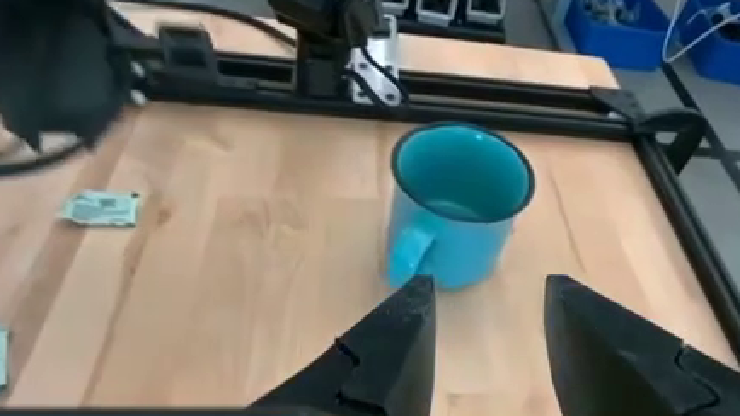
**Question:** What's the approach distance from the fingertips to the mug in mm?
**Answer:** 353 mm

